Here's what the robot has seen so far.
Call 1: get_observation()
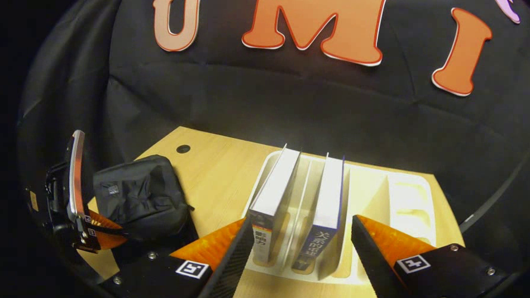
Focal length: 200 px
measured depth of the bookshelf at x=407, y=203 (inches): 11.5
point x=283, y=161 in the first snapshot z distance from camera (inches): 11.3
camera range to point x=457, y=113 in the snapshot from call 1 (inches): 13.2
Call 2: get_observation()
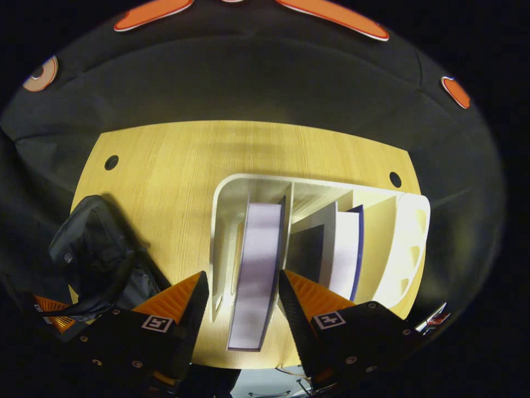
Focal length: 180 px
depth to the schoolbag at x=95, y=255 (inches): 9.0
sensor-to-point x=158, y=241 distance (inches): 13.3
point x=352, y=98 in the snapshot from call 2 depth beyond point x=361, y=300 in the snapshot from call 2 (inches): 1.4
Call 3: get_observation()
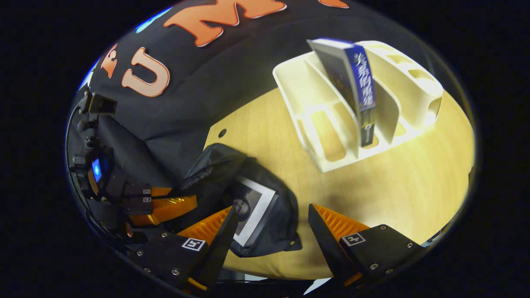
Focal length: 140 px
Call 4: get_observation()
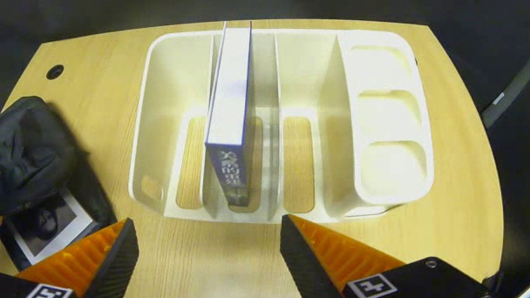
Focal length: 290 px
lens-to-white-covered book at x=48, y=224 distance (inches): 12.9
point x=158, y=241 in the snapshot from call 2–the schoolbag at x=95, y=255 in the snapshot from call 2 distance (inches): 6.5
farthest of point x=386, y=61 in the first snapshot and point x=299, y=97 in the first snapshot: point x=299, y=97 in the first snapshot
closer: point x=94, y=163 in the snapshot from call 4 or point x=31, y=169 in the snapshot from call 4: point x=31, y=169 in the snapshot from call 4
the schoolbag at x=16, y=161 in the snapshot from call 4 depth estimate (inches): 13.3
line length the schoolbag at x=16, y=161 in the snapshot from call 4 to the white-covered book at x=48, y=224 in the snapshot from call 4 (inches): 5.5
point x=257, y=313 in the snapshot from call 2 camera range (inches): 4.7
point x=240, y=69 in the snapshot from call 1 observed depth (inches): 19.8
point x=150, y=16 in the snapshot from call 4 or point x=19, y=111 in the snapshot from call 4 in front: point x=19, y=111 in the snapshot from call 4
